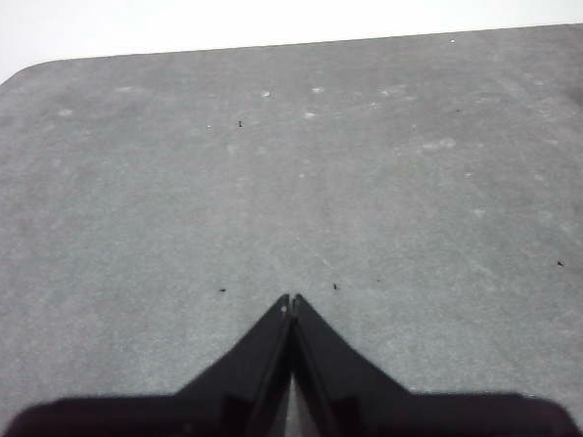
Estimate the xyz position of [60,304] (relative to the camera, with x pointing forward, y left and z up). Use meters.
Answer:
(0.279, 0.144, -0.054)

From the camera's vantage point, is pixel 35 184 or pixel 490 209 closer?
pixel 490 209

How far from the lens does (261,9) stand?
2.121 ft

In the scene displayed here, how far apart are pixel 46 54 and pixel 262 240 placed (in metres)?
0.56

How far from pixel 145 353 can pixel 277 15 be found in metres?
0.55

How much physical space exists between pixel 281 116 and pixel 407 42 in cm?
29.0

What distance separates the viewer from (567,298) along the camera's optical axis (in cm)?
26.1

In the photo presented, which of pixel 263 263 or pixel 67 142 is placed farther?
pixel 67 142

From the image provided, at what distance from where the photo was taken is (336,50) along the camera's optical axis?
64.1 cm

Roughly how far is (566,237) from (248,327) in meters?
0.22

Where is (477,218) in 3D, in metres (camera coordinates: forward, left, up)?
(0.323, -0.135, 0.000)

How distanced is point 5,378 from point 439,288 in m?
0.25

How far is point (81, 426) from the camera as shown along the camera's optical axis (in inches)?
2.07

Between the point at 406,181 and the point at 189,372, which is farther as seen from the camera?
the point at 406,181

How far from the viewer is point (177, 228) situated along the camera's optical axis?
333mm

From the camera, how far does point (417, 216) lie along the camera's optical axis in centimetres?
32.9

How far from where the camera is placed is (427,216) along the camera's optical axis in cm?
32.9

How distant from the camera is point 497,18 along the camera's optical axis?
0.67m

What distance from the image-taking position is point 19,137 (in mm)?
470

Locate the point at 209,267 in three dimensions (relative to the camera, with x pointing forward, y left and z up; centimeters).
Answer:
(29.7, 5.5, -3.3)

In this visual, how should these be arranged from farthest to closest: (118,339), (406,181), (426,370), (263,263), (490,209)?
(406,181) > (490,209) > (263,263) > (118,339) > (426,370)

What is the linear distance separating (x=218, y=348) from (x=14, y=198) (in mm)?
251

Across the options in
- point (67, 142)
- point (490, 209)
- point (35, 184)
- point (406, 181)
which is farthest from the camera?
point (67, 142)
